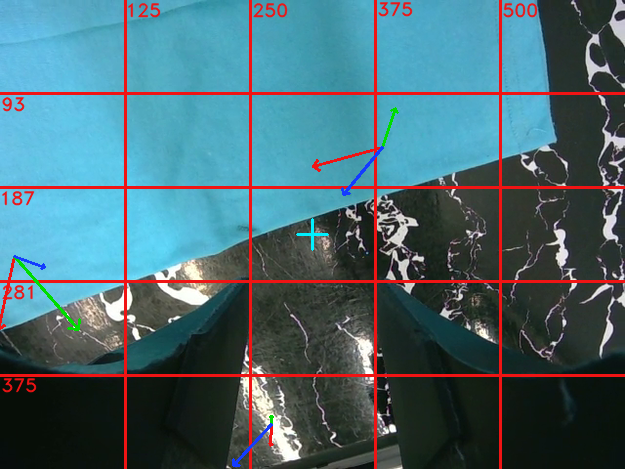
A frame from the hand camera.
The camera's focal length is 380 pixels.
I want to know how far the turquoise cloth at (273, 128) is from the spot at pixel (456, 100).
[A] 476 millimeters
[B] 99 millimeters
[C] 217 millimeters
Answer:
B
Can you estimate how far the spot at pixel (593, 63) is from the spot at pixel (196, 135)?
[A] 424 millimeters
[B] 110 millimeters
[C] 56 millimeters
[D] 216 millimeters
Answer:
D
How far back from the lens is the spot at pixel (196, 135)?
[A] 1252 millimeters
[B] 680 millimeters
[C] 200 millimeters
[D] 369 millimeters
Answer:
C
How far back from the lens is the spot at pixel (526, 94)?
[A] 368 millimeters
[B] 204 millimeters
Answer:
B
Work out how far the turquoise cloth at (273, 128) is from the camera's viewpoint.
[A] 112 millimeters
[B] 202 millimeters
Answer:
B
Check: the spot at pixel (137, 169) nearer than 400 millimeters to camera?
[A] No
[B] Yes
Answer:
B
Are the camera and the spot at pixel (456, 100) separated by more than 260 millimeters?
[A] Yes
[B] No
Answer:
B
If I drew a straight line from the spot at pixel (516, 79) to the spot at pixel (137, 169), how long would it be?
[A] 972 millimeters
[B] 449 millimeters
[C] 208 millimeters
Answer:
C
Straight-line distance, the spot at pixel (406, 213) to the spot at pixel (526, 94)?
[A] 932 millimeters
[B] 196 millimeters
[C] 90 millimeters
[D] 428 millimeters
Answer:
C
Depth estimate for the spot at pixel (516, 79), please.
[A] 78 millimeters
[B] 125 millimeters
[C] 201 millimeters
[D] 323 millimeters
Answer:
C
